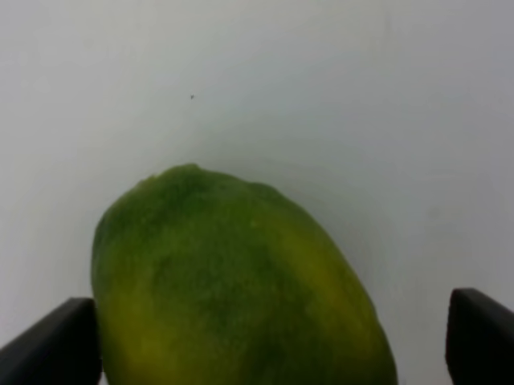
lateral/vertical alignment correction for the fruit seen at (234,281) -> left 0.9 centimeters, then up 2.3 centimeters
